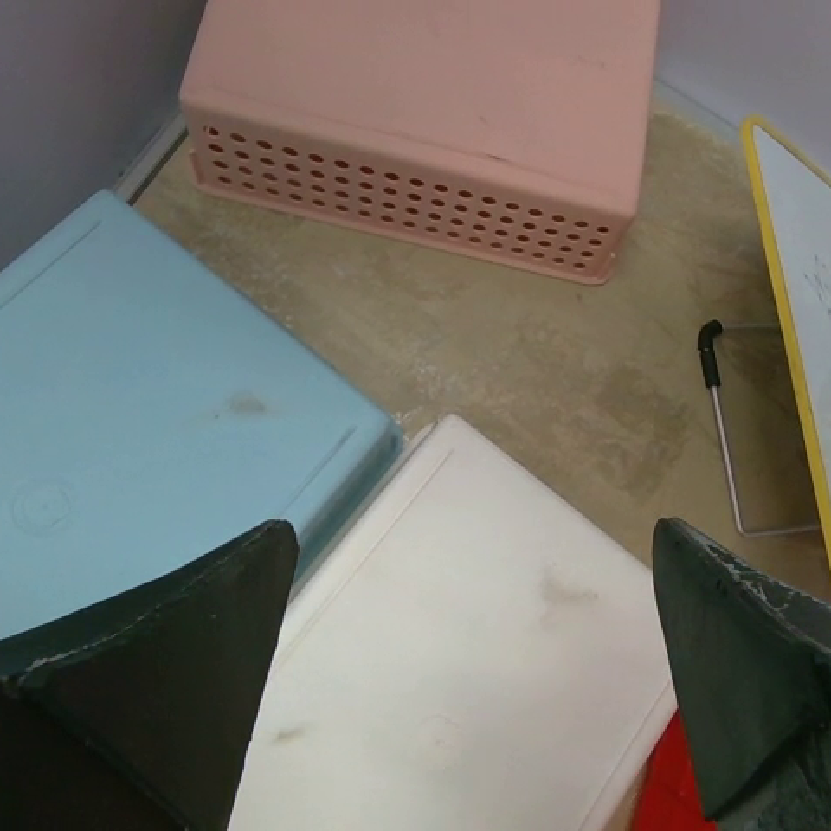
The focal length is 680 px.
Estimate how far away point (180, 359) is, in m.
0.328
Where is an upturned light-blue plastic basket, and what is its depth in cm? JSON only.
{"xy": [103, 435], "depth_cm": 31.4}
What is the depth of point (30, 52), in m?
0.347
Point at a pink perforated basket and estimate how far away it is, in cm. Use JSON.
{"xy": [423, 120], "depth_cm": 38.8}
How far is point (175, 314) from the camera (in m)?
0.332
